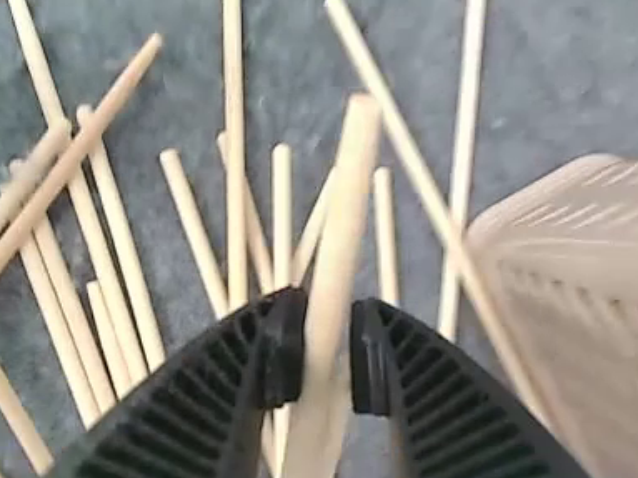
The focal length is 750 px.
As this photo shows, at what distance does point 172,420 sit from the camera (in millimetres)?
100

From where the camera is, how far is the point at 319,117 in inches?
9.96

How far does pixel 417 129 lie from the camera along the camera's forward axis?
25.6 centimetres

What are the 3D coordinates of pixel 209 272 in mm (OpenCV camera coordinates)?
(-36, 11, 251)

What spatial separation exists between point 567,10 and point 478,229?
8.4 centimetres

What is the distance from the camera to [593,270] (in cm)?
15.9

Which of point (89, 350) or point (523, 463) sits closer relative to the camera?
point (523, 463)

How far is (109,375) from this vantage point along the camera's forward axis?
0.839ft

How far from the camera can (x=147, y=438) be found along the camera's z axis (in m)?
0.097

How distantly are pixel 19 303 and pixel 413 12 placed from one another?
161 millimetres

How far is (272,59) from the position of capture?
0.821 ft

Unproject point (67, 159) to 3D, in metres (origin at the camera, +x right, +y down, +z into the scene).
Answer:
(-0.079, -0.025, 0.243)

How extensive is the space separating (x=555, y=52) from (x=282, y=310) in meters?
0.177

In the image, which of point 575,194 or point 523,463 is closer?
point 523,463

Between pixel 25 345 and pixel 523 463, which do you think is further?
pixel 25 345

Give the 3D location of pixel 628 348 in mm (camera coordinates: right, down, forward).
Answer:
(62, 22, 147)

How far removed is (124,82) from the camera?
0.803 feet

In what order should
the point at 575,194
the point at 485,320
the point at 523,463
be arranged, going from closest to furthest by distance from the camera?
the point at 523,463
the point at 575,194
the point at 485,320

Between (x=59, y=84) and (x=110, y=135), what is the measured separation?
0.022 m

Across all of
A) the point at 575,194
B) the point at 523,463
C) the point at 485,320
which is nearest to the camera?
the point at 523,463

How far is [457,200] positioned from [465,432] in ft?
0.538

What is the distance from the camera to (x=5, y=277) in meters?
0.249

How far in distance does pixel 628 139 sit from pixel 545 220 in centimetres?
6.9
